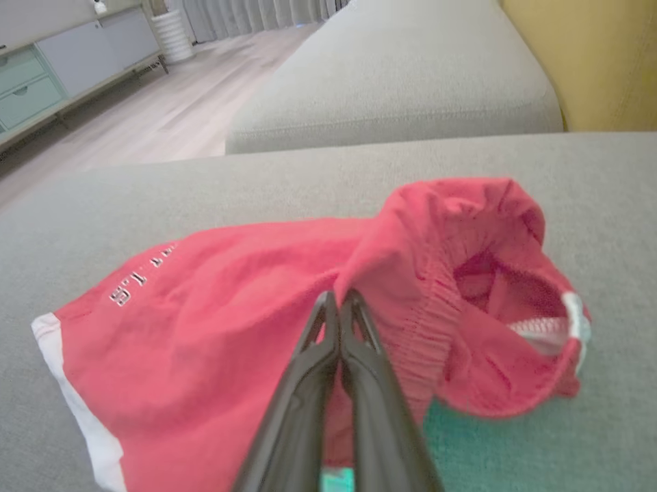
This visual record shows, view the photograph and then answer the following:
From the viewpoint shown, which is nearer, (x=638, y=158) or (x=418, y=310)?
(x=418, y=310)

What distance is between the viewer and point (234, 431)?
0.116m

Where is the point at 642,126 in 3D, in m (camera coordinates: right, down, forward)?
(0.375, -0.144, 0.392)

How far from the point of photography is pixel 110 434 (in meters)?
0.148

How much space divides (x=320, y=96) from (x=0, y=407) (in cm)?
55.0

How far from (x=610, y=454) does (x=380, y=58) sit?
25.68 inches

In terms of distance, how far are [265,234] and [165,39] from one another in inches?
138.73

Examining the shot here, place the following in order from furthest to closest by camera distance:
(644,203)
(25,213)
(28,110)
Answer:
(28,110), (25,213), (644,203)

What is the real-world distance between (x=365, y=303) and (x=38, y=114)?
258.6 centimetres

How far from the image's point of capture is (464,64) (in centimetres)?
55.2

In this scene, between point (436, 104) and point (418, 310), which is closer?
point (418, 310)

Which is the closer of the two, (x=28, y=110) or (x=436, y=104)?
(x=436, y=104)

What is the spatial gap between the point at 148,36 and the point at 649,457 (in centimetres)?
340.9

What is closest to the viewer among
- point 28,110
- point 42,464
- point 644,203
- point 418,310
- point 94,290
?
point 418,310

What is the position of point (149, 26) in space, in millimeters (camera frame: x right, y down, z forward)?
(-1371, -1679, 2685)

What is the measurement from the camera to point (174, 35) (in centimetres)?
297.1

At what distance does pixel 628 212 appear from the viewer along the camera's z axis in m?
0.210

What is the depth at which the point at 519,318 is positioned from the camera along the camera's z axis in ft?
0.504

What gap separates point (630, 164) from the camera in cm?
25.3

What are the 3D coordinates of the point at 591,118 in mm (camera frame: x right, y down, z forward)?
(350, -170, 444)

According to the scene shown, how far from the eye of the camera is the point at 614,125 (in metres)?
0.411

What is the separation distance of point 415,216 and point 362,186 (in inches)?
6.77

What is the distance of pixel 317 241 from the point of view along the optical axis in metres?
0.155
